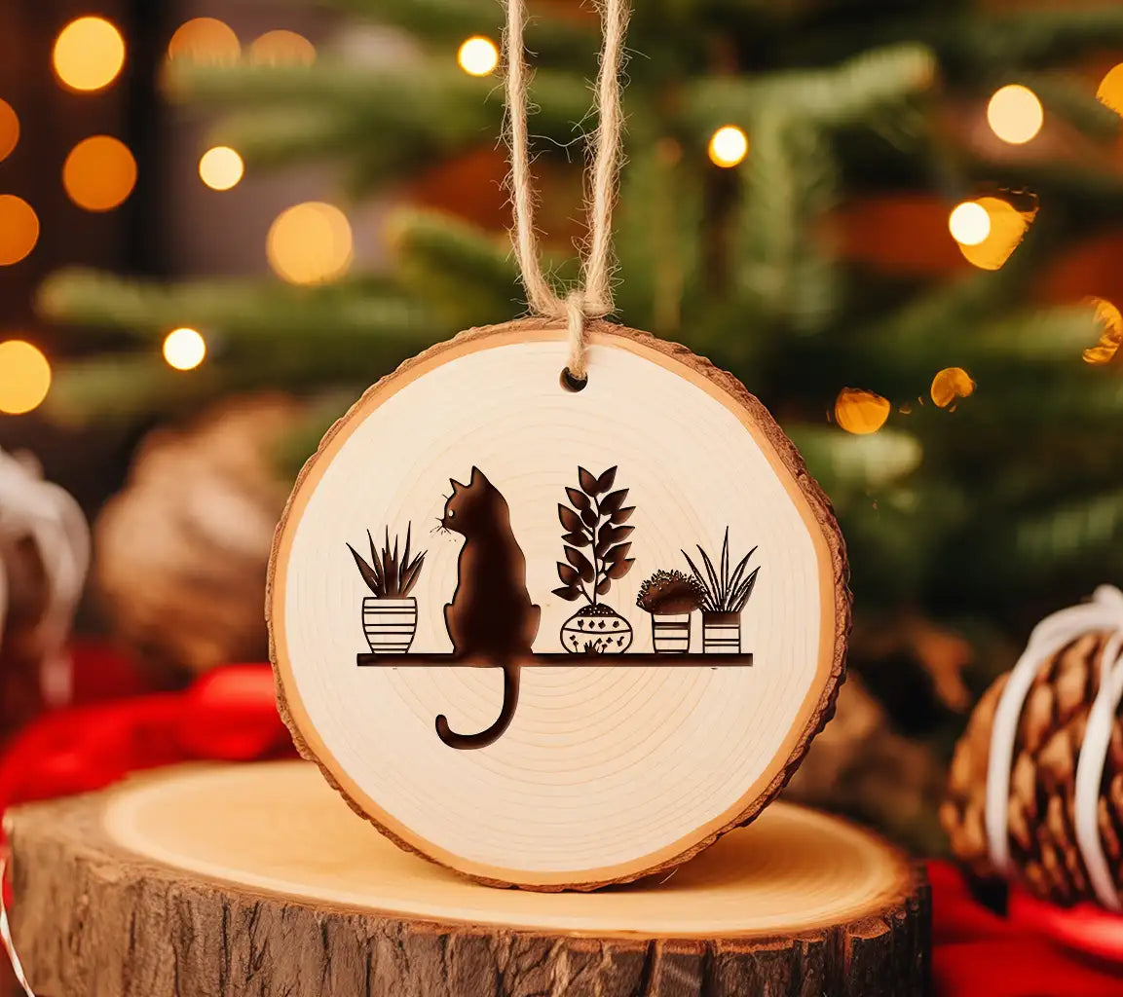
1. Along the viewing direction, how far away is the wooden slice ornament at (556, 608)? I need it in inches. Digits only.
10.4
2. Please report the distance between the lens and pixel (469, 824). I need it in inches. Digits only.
10.3
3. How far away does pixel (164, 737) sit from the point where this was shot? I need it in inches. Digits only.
13.7
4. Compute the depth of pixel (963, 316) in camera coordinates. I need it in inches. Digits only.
14.8
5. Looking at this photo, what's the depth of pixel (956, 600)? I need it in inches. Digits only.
15.2
